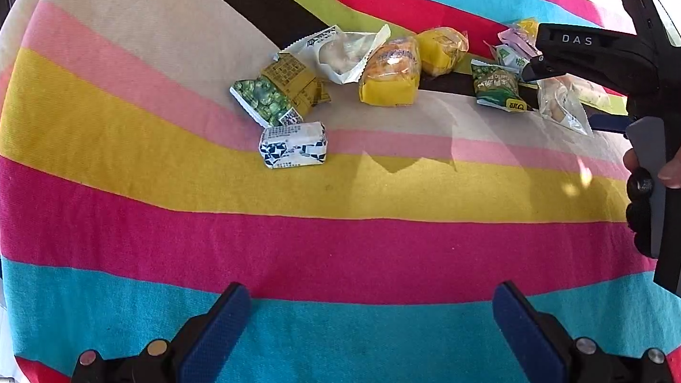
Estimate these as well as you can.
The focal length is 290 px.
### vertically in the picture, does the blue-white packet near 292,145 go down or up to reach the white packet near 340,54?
Up.

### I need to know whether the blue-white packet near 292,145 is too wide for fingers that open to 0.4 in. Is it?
Yes.

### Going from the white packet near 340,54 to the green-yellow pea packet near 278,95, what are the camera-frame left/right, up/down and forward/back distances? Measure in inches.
Left 1.2 in, down 1.5 in, back 1.1 in.

